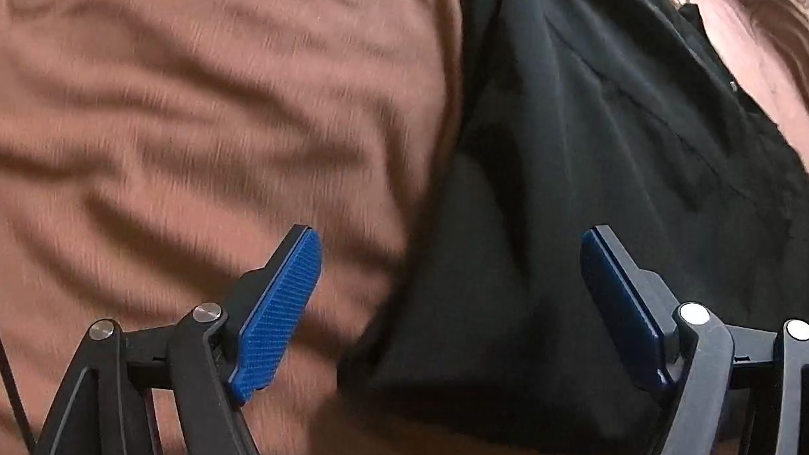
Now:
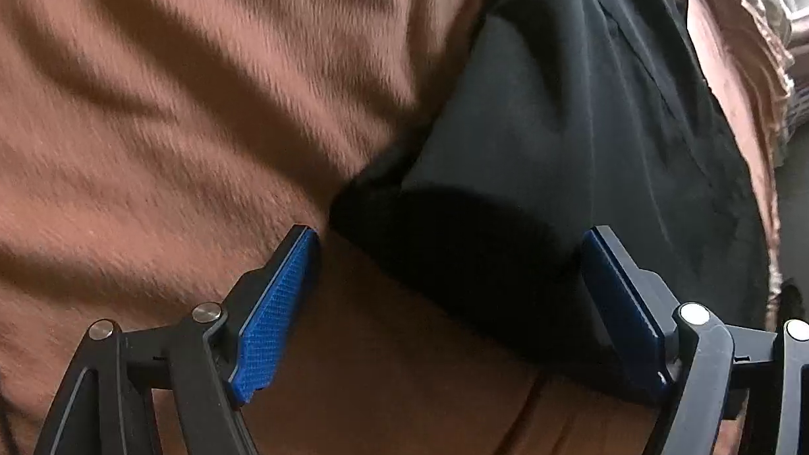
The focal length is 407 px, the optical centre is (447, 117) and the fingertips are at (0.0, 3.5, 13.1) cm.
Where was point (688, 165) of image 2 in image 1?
[724, 196]
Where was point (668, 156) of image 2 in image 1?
[697, 201]
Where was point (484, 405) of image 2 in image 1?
out of view
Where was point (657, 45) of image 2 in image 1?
[668, 76]
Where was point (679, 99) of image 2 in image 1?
[703, 125]
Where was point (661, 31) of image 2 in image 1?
[671, 59]
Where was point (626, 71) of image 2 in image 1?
[631, 135]
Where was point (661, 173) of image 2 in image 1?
[690, 225]
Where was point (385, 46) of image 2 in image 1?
[365, 202]
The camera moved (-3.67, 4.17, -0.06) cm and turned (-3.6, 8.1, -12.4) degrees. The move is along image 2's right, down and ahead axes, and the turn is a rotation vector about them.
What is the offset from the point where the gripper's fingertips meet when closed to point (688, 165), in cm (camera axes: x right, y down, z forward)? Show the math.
Match in image 1: (724, 196)
Lens distortion: too large to triangulate
Estimated depth ≈ 27.5 cm
Right of the camera ≈ 18.7 cm
Down from the camera ≈ 3.7 cm
Offset = (right, down, depth) - fingertips = (18.7, 3.7, 27.5) - (0.0, 3.5, 13.1) = (18.7, 0.2, 14.4) cm
Between the fingers? no
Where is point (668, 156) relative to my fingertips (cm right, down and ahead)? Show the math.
Match in image 1: (697, 201)
Lens distortion: too large to triangulate
Estimated depth ≈ 24.9 cm
Right of the camera ≈ 15.1 cm
Down from the camera ≈ 2.7 cm
Offset = (right, down, depth) - fingertips = (15.1, 2.7, 24.9) - (0.0, 3.5, 13.1) = (15.1, -0.8, 11.8) cm
Between the fingers? no
